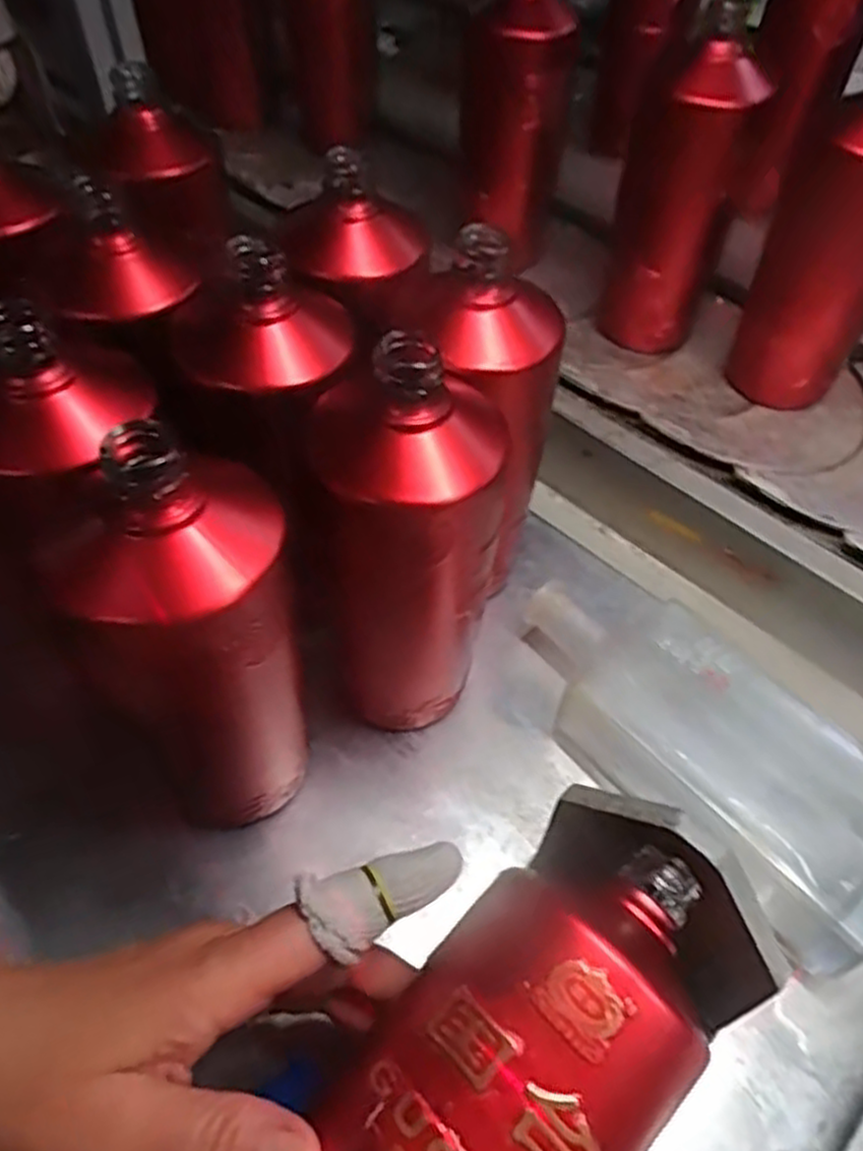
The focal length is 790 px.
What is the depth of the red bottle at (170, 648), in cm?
31.4
